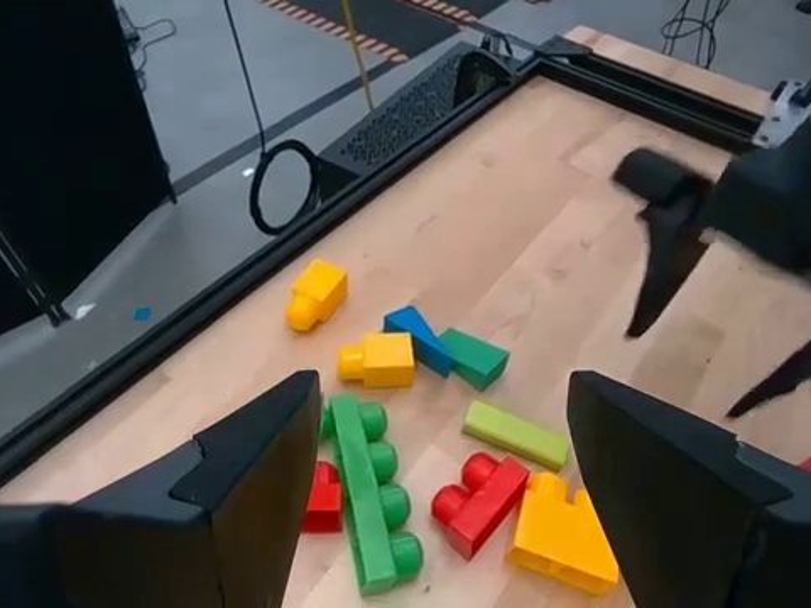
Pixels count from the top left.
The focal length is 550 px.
**Could you work out the full three-part move from my fingertips to the long green brick at 497,428? Round it.**
right: 6 cm, down: 16 cm, forward: 25 cm

**What's the remaining forward stroke to the small yellow block at 377,362? Round it.**
28 cm

**How much up or down, in tool terms, separates the jaws' aim from the red block at 470,507? Round it.**
down: 18 cm

**Which direction, left or right, aligns the end effector with the small yellow block at 377,362?**
left

